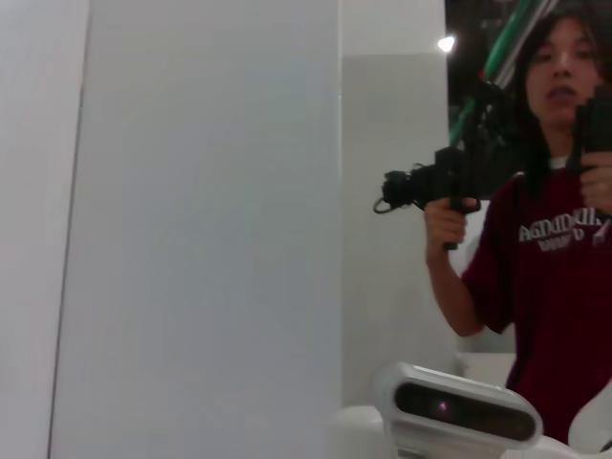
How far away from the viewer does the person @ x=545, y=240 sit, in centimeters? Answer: Approximately 103.8 cm.
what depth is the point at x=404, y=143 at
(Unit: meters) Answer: Roughly 1.804 m.
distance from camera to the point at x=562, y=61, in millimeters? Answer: The point at x=562, y=61 sits about 1041 mm away.
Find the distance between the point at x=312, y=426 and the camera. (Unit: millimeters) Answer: Its depth is about 778 mm.
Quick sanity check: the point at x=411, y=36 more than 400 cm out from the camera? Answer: no
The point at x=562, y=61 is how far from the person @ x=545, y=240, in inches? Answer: Straight line: 12.5 in.
